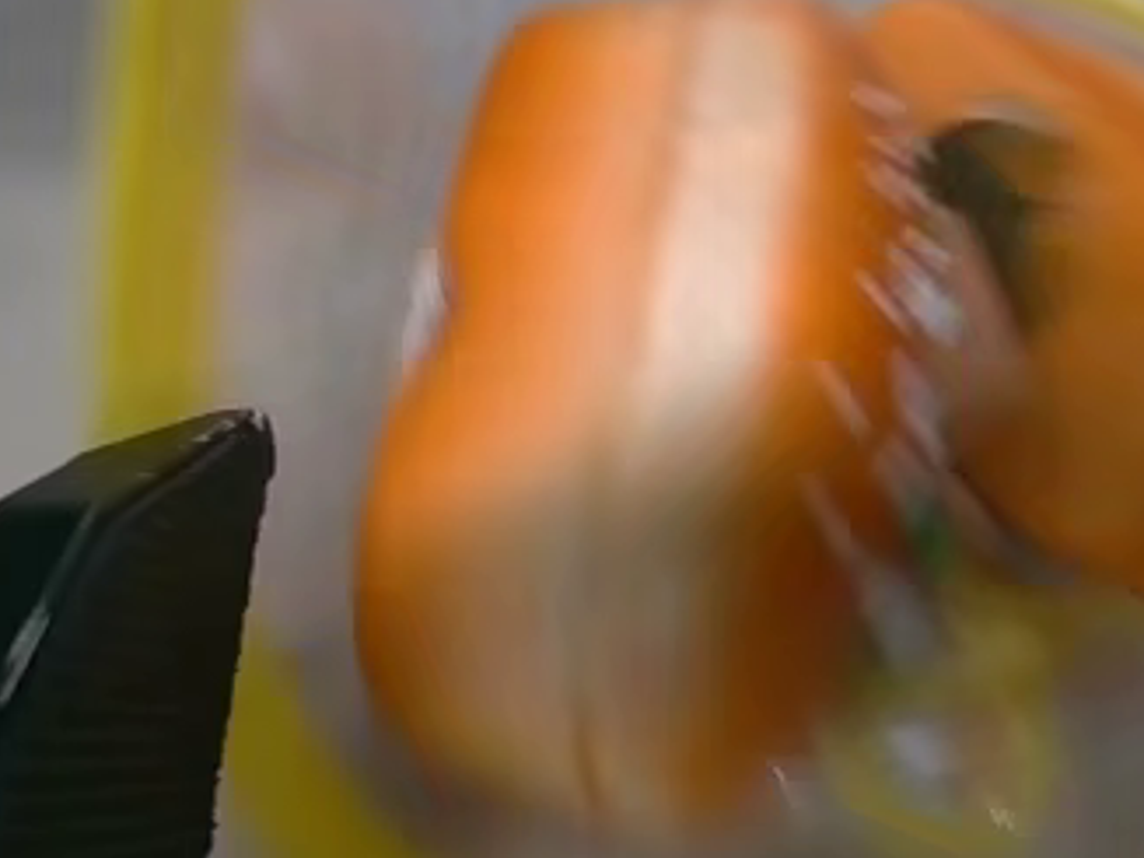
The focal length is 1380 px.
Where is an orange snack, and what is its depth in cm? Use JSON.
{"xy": [662, 446], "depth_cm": 9.5}
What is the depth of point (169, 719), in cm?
7.7
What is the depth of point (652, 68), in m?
0.115
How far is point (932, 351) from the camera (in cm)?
10.7
